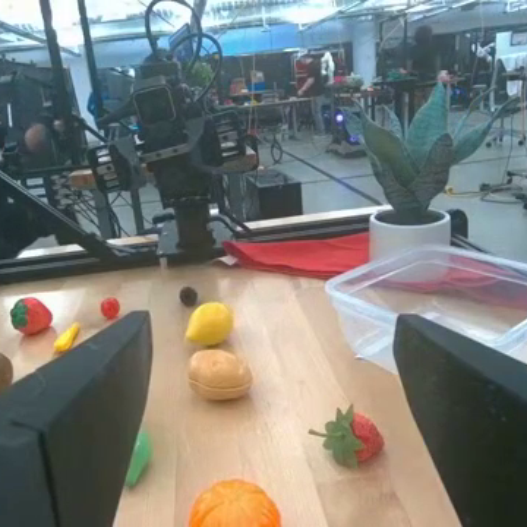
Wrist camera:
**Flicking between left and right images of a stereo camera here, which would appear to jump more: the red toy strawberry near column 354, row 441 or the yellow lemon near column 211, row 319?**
the red toy strawberry

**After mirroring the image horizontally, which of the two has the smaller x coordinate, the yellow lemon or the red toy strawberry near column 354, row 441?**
the red toy strawberry

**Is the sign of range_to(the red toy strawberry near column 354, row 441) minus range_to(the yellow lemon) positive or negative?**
negative

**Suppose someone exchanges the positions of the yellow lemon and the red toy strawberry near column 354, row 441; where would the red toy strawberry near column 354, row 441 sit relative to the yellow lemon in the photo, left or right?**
left

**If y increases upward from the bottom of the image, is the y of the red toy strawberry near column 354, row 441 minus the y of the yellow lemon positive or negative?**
negative

